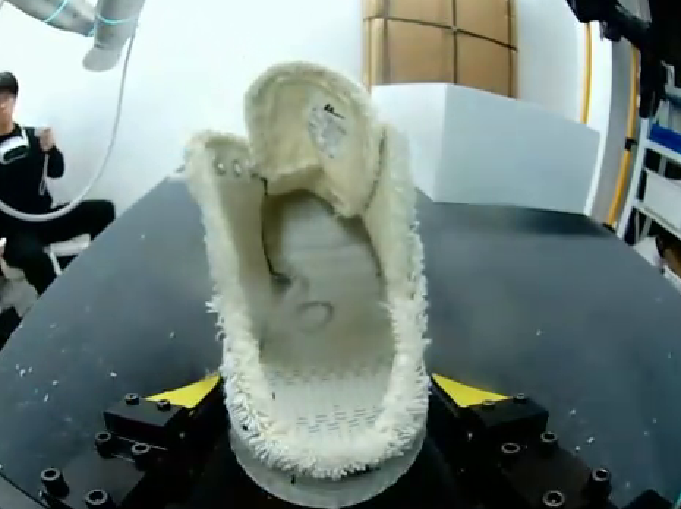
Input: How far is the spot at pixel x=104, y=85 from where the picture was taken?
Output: 43.2 inches or so.
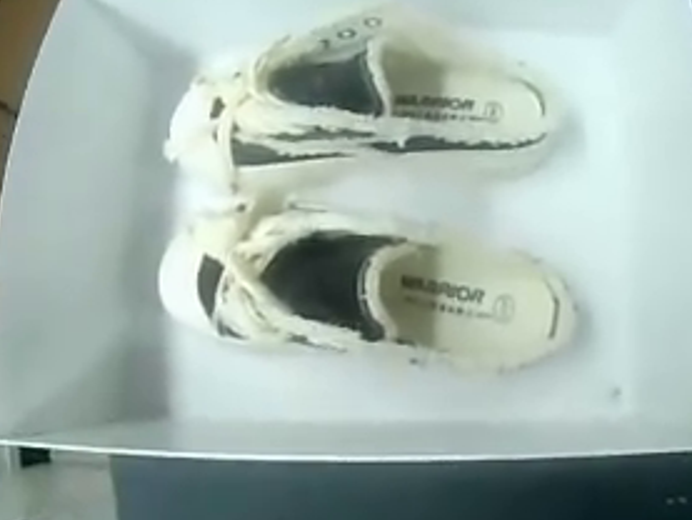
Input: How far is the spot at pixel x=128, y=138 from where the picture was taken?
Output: 15.5 inches or so.
